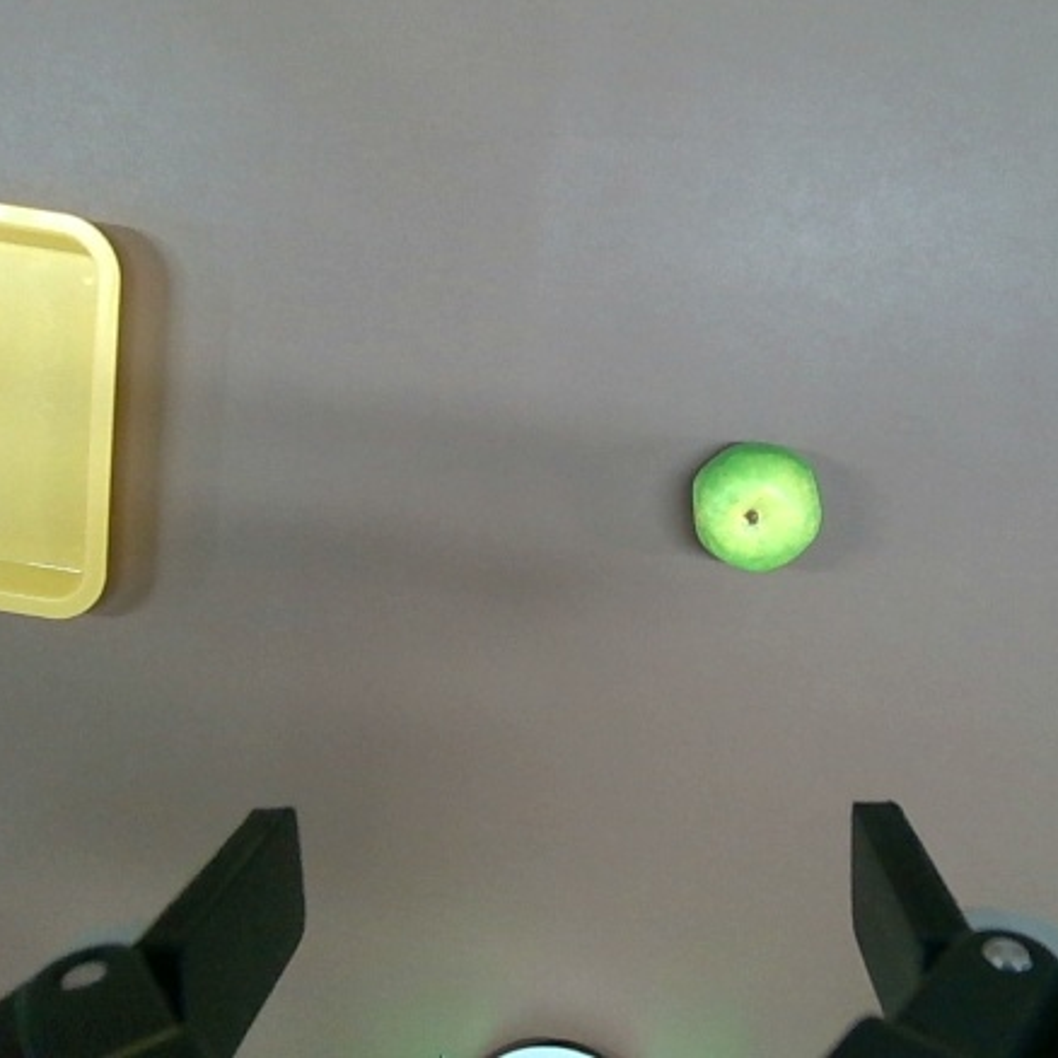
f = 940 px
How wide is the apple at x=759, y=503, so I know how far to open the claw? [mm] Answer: About 77mm
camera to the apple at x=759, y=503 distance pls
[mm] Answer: About 548mm
